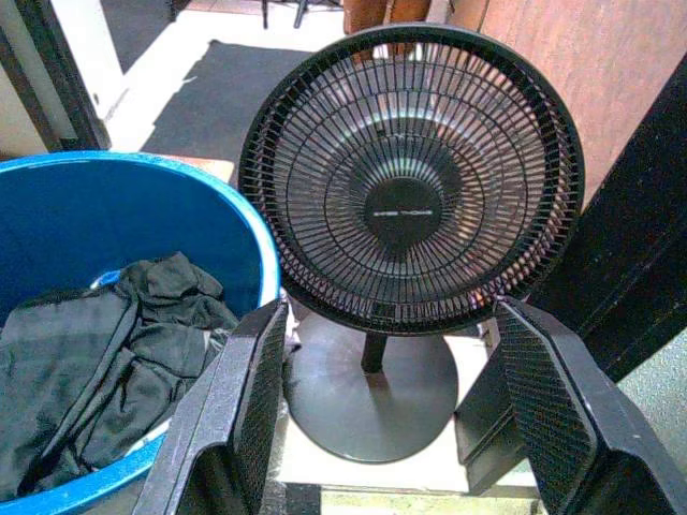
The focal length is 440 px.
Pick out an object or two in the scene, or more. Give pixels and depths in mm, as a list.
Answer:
- black floor fan (408, 181): 429 mm

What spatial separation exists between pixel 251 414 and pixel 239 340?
1.6 centimetres

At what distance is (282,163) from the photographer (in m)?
0.432

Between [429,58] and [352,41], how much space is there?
67mm

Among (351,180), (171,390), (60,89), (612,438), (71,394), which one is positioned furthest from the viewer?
(60,89)

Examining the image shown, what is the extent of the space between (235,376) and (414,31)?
34.8cm

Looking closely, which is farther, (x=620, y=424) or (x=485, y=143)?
(x=485, y=143)

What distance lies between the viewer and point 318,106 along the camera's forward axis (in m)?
0.406

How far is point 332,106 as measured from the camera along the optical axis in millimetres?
405

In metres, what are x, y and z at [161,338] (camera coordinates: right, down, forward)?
(-0.175, 0.083, 0.405)

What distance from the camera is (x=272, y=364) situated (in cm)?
9.7

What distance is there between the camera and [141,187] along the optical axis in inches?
16.04

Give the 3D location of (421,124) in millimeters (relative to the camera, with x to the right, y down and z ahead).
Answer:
(69, -117, 405)

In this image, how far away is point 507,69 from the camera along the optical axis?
1.222 ft

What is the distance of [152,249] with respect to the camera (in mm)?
456

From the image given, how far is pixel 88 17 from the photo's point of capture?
1070 millimetres

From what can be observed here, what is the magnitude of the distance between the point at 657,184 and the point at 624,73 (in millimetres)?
211

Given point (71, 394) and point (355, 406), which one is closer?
point (71, 394)
